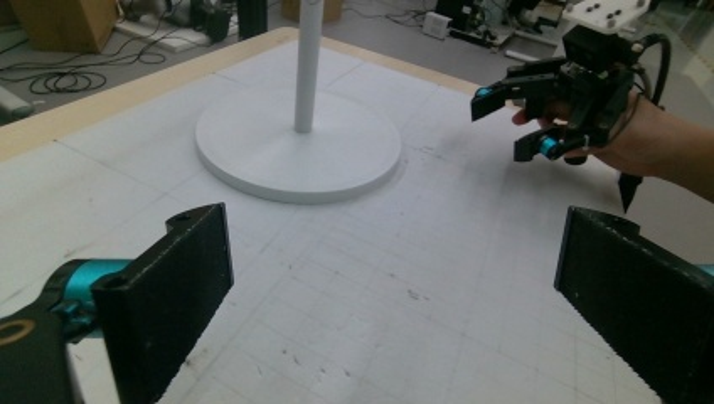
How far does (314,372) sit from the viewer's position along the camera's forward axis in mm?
207

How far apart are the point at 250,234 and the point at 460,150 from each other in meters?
0.26

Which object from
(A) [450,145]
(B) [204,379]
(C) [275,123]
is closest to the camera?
(B) [204,379]

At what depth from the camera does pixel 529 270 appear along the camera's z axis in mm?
293

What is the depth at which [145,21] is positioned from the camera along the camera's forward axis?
2.09m

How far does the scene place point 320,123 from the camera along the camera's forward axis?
0.40 m

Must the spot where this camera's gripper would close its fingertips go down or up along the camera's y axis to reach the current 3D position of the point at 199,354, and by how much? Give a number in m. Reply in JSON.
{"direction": "down", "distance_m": 0.078}

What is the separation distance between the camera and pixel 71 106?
375 millimetres

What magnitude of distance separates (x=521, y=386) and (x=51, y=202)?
13.74 inches

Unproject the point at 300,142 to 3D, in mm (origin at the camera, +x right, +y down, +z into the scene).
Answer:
(-56, -59, 361)

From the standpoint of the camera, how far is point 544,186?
38.9 cm

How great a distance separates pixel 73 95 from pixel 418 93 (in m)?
1.62

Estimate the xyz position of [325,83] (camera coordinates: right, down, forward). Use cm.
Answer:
(-4.3, -16.1, 49.4)

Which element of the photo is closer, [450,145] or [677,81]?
[450,145]

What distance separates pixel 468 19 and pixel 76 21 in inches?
98.89

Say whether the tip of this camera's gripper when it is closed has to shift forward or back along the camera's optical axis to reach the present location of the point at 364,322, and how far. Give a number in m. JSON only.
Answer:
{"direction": "forward", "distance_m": 0.123}

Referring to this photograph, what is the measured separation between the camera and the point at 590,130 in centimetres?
31.2

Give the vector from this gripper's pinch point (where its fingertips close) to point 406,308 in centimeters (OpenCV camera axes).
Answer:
(2.4, 6.5, 13.5)

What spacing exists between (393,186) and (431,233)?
0.07m

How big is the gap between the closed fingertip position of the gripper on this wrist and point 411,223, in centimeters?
20.4

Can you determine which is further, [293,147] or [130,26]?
[130,26]

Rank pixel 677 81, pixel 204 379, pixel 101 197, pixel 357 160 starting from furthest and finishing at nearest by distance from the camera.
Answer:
pixel 677 81 → pixel 357 160 → pixel 101 197 → pixel 204 379

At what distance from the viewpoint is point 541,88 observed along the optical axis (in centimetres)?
35.7

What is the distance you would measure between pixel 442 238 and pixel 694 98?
3343mm

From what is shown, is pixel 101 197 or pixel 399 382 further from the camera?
pixel 101 197

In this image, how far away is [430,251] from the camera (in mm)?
292

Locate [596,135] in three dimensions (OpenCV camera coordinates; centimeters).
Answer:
(20.4, -5.7, 30.9)
